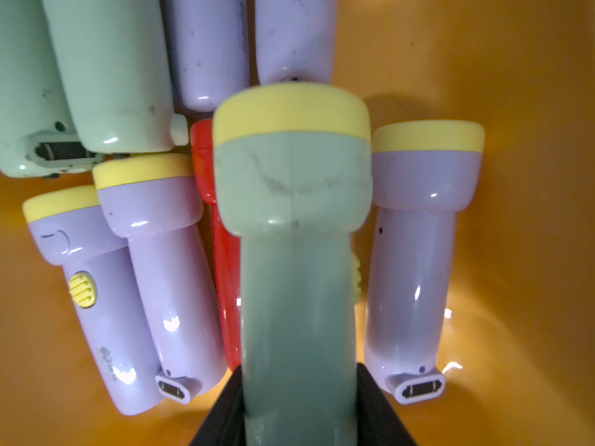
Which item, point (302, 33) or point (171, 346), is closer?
point (302, 33)

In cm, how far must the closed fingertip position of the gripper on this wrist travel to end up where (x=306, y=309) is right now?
4.3

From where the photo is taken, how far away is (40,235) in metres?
0.121

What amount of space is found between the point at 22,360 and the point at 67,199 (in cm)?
7.4

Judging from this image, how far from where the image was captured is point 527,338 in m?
0.107

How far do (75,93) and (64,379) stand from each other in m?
0.133

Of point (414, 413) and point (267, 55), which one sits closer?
point (267, 55)

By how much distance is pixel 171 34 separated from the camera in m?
0.110

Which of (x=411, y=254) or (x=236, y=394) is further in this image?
(x=411, y=254)

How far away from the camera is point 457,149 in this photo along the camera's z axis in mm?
97

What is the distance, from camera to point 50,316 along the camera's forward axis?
0.417ft

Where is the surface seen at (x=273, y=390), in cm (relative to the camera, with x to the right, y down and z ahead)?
(-0.6, 4.2, 6.7)

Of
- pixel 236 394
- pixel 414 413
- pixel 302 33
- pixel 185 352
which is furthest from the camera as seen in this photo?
pixel 414 413

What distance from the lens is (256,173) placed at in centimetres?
6.5

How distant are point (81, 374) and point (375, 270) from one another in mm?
166

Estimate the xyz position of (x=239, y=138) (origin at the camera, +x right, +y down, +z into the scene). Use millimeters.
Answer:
(-15, -21, 67)

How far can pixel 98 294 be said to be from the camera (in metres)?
0.128

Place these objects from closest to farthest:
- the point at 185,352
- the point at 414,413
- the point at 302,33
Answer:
the point at 302,33 < the point at 185,352 < the point at 414,413

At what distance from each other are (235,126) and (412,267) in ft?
0.282

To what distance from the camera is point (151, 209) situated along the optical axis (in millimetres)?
114

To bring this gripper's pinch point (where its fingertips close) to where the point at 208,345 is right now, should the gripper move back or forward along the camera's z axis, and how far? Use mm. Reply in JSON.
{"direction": "forward", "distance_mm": 37}

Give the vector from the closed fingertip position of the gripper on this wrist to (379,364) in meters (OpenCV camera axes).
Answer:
(0.040, 0.010, 0.024)

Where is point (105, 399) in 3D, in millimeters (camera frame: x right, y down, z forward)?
(-112, 96, 141)

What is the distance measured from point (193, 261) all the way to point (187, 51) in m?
0.090

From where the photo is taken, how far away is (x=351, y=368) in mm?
72

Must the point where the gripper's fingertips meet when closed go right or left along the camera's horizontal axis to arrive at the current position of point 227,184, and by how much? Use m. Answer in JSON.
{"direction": "left", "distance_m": 0.018}
